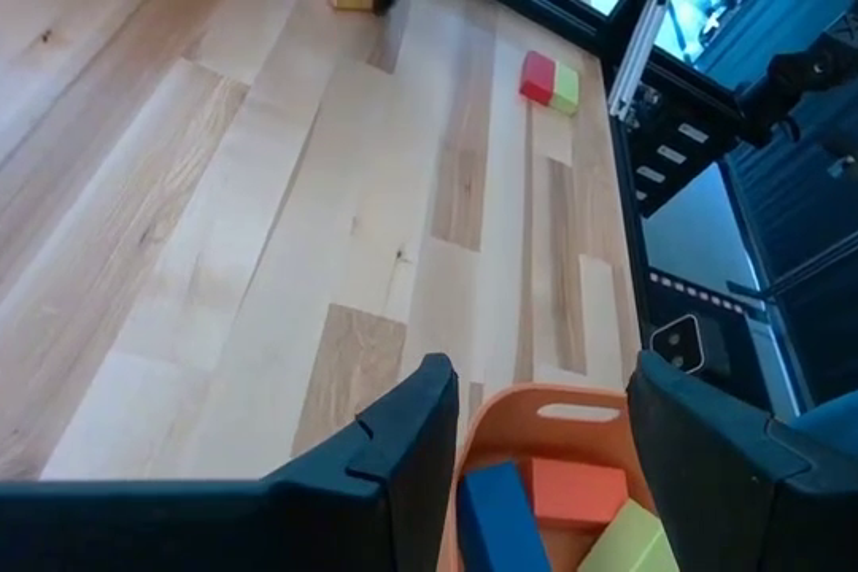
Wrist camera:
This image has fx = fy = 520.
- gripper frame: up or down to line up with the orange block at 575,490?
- It's down.
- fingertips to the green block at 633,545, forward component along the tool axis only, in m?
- It's 0.094 m.
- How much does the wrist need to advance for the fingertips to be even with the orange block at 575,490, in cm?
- 12.0 cm from the fingertips.
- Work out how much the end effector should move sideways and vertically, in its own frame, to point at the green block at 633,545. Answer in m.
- Move the gripper 0.056 m to the right and 0.144 m down.
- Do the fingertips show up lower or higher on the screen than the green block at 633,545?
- The fingertips are higher in the image.
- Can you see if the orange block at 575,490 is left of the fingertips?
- No.
